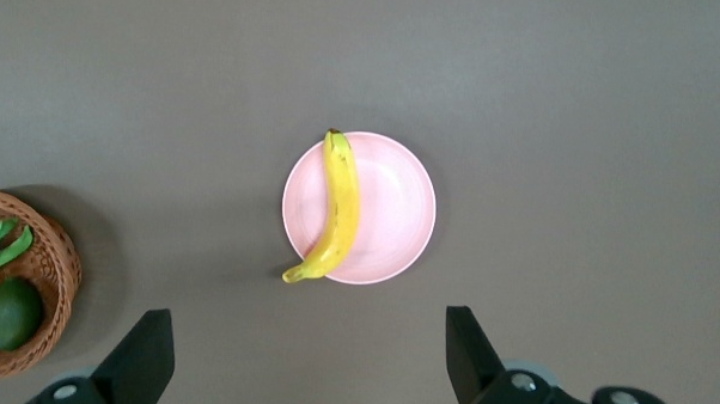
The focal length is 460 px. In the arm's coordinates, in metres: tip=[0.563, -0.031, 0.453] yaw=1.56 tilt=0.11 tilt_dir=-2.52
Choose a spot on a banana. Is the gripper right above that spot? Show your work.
Banana: at (343, 202)
Going straight down, the gripper lands at: (349, 186)
Offset right in the image ≈ -0.008 m
Offset up in the image ≈ -0.019 m
Image right, in the arm's axes = (cos(yaw), sin(yaw)) = (cos(1.56), sin(1.56)) = (0.011, 1.000)
Image up, in the arm's axes = (-sin(yaw), cos(yaw)) = (-1.000, 0.011)
Move = offset right · image right + offset up · image up = -0.008 · (0.011, 1.000) + (-0.019) · (-1.000, 0.011) = (0.019, -0.008) m
New position = tip + move = (0.563, -0.031) + (0.019, -0.008) = (0.582, -0.039) m
Distance to move = √(0.019² + (-0.008)²) = 0.021 m
Lined up (within 0.02 m)? 0.021 ≥ 0.02, so no
